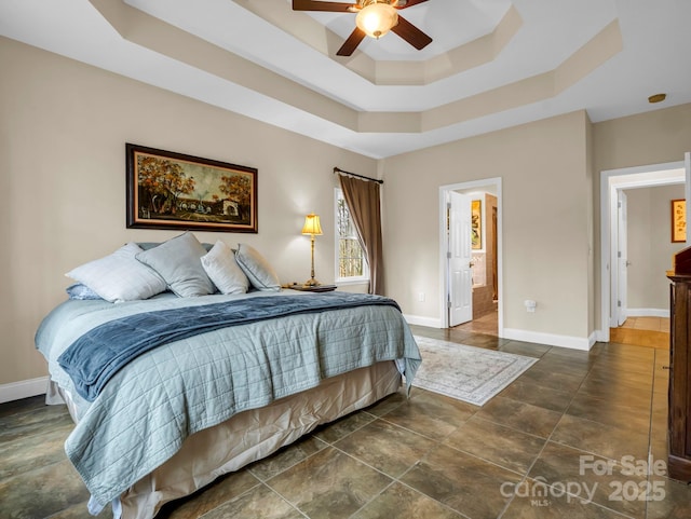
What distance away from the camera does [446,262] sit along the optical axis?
5117mm

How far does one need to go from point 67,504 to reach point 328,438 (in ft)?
4.08

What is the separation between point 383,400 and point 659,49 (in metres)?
3.51

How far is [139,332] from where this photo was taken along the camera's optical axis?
153cm

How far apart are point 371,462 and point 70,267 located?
2737 millimetres

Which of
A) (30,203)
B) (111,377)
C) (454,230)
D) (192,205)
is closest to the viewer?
(111,377)

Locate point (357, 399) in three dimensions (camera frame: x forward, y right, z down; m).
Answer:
(2.38, 0.09, 0.96)

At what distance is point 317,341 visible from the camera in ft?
6.56

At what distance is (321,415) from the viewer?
212cm

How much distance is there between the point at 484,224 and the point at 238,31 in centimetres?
575

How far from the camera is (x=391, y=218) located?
5.66 m

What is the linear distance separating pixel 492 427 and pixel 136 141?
365 cm

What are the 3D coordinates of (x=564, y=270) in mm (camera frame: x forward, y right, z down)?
(4062, 2558, 126)

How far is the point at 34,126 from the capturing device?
2652mm

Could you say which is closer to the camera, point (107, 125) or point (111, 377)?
point (111, 377)

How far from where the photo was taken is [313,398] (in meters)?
2.09

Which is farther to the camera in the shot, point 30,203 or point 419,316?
point 419,316

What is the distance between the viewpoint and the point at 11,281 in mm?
2574

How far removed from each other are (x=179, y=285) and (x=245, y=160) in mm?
1846

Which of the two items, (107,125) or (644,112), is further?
(644,112)

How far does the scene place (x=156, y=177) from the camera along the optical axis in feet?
10.6

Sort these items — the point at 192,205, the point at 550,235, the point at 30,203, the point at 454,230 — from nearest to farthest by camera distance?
the point at 30,203 → the point at 192,205 → the point at 550,235 → the point at 454,230

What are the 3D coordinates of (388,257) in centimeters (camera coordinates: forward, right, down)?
(573, 70, -4)
